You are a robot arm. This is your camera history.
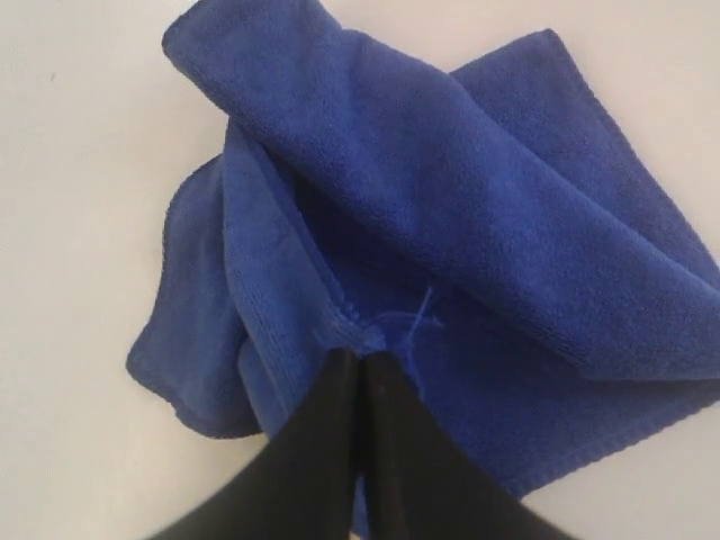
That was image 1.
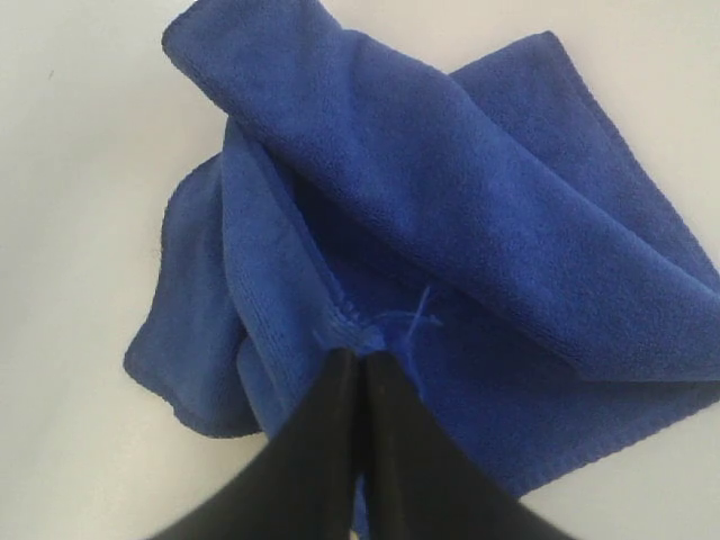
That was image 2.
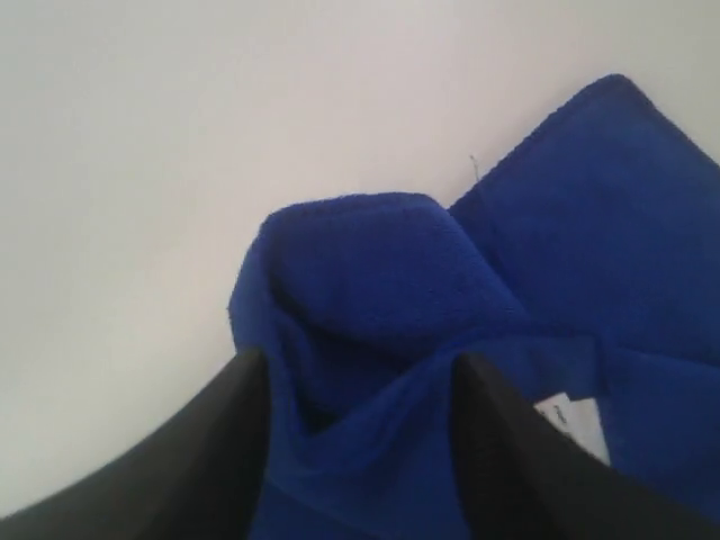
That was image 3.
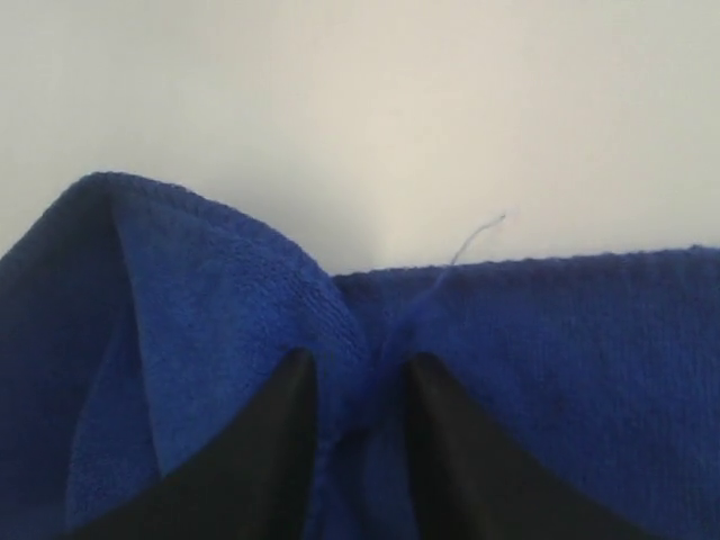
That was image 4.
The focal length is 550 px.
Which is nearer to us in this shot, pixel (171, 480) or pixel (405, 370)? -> pixel (171, 480)
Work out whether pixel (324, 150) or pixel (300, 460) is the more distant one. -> pixel (324, 150)
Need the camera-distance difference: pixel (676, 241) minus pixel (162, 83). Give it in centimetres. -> -9.4
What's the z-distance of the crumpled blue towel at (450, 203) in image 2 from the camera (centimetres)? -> 21.9
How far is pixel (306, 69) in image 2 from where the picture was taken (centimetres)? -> 22.9
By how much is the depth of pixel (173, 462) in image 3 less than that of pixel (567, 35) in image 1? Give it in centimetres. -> 20.5
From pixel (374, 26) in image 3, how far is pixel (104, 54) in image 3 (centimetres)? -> 13.5
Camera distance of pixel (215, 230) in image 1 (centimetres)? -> 24.0
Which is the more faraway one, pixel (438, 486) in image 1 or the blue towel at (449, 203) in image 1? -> blue towel at (449, 203) in image 1
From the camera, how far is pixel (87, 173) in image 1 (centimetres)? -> 30.8
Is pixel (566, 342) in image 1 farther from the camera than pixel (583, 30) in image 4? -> yes
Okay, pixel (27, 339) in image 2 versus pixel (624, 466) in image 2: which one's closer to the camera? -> pixel (624, 466) in image 2
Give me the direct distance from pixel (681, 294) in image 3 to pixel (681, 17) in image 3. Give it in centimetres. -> 12.4
